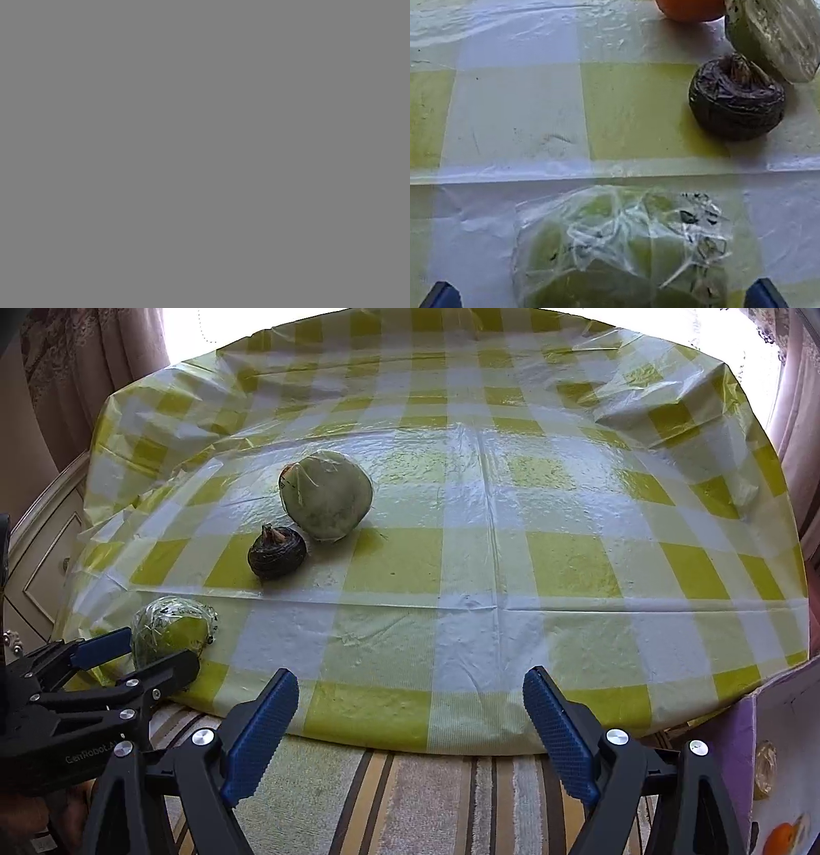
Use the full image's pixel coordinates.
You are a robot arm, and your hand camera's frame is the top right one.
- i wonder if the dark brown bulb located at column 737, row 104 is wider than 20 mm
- yes
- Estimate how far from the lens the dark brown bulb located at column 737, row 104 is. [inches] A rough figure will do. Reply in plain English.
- Measured from the camera, the dark brown bulb located at column 737, row 104 is 6 in away.
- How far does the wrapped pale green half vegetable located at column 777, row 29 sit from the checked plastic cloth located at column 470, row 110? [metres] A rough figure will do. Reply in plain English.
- The segment joining the checked plastic cloth located at column 470, row 110 and the wrapped pale green half vegetable located at column 777, row 29 has a length of 0.14 m.
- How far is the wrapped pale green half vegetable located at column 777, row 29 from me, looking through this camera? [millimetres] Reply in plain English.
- The estimated depth of the wrapped pale green half vegetable located at column 777, row 29 from the camera is 171 mm.
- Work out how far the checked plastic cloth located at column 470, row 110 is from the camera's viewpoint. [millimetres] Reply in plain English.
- Along the camera's viewing axis, the checked plastic cloth located at column 470, row 110 is 168 mm out.
